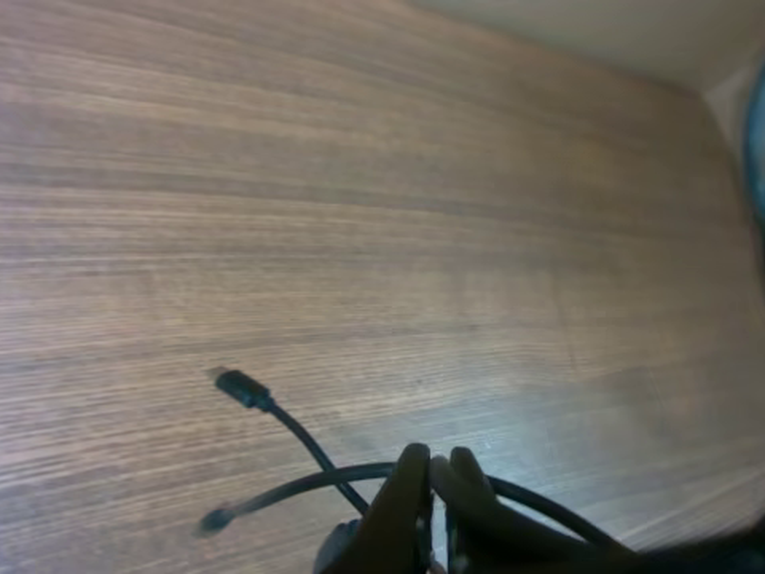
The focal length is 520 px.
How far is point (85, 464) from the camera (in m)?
0.239
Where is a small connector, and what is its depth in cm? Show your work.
Pixel: (231, 381)
Edges: (212, 368), (272, 408)
Size in the image = sqrt((272 - 212)**2 + (408 - 368)**2) = 72 px
Actual size ~ 3.9 cm
Depth = focal length * actual size / size in the image = 520 * 3.9 / 72 = 28.2 cm
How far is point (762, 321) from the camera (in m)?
0.622
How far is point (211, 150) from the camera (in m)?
0.333
